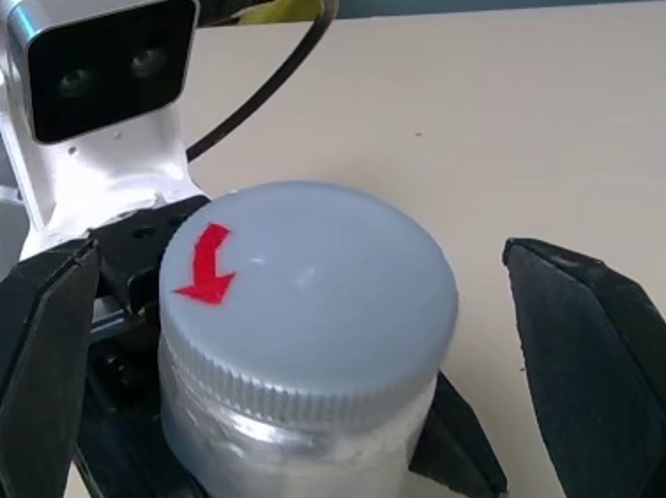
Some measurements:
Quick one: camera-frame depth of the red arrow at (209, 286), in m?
0.117 metres
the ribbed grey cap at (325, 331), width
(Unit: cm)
4.9 centimetres
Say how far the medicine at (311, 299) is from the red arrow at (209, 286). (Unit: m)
0.017 metres
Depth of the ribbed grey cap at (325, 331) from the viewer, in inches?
4.4 inches
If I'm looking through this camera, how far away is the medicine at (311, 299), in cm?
11.6 centimetres
